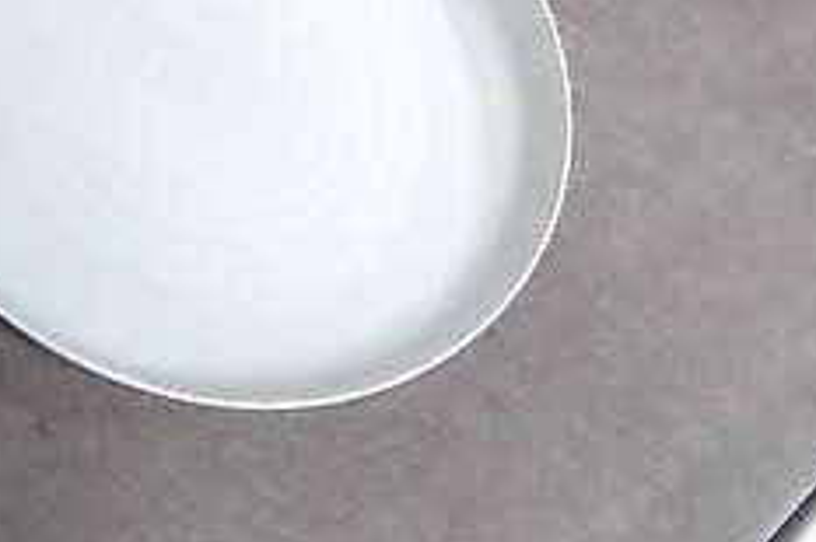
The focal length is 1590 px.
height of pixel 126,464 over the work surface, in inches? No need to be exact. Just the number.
0
